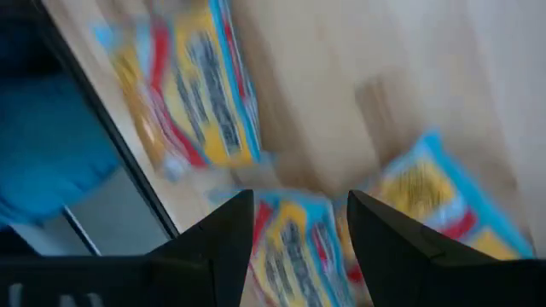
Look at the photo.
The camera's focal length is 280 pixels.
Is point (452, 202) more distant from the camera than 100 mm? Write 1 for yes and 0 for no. 1
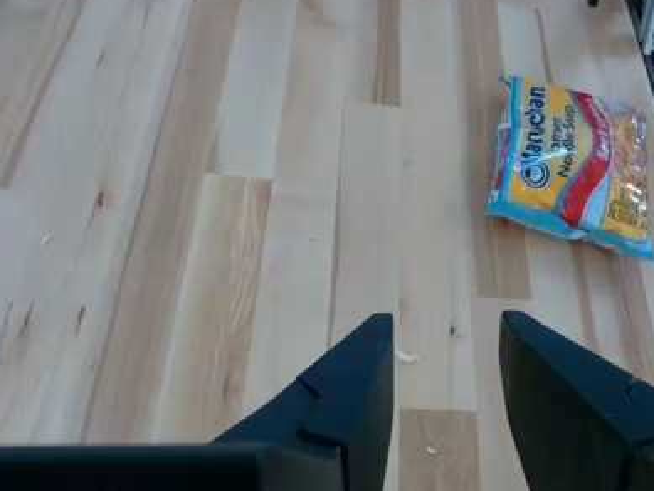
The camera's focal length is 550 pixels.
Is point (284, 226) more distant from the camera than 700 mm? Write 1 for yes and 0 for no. 0
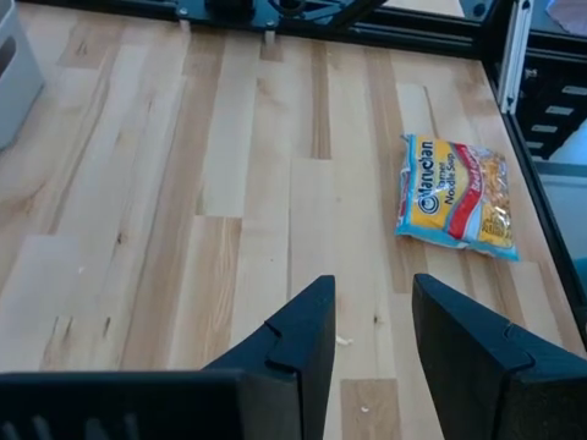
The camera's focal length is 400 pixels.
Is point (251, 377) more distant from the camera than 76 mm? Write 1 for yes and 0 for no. 0
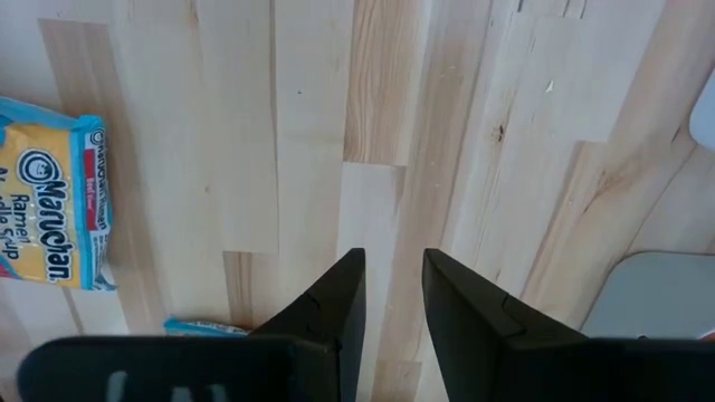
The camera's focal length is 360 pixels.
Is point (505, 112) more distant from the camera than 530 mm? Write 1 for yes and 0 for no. 0
